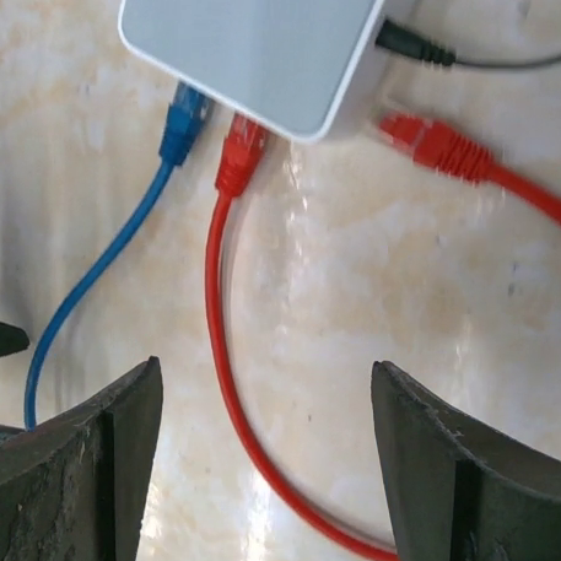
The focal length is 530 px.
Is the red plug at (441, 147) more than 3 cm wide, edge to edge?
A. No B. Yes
A
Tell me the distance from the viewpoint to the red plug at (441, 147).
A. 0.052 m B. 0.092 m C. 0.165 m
C
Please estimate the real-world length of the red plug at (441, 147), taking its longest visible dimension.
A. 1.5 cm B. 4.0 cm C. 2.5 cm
B
